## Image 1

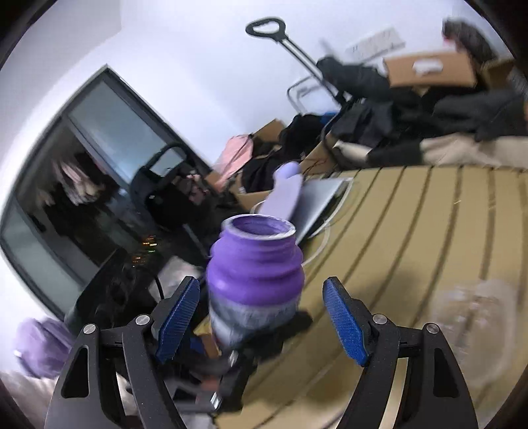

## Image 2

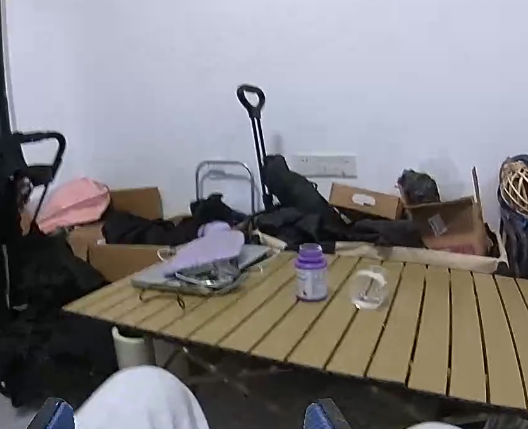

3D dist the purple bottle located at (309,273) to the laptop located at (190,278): 25.1 centimetres
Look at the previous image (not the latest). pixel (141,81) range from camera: 118.7 centimetres
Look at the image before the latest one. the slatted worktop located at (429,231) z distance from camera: 18.5 centimetres
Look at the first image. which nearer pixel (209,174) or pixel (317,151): Pixel (317,151)
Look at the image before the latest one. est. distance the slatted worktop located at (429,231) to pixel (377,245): 7.8 centimetres
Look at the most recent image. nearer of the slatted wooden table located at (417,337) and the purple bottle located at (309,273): The slatted wooden table
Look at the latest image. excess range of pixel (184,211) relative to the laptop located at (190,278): 102.4 centimetres
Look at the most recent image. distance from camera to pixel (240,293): 77.1 centimetres
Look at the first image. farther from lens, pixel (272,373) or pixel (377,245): Pixel (377,245)
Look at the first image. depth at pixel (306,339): 21.9 centimetres
